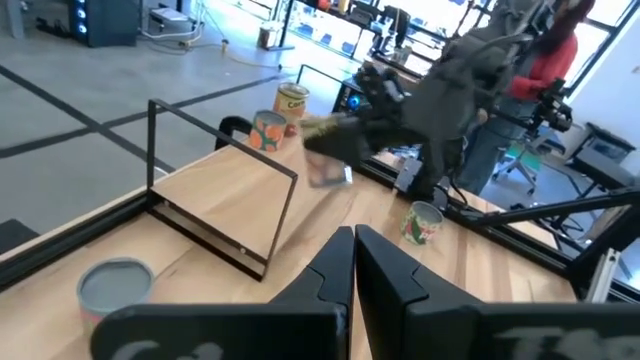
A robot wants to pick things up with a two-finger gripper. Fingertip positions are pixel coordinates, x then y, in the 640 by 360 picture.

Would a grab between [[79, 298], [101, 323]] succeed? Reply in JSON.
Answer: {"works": false, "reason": "too_narrow"}

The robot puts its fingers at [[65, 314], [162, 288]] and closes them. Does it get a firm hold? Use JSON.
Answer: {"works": true}

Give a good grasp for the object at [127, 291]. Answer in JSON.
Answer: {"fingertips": [[65, 309], [163, 290]]}

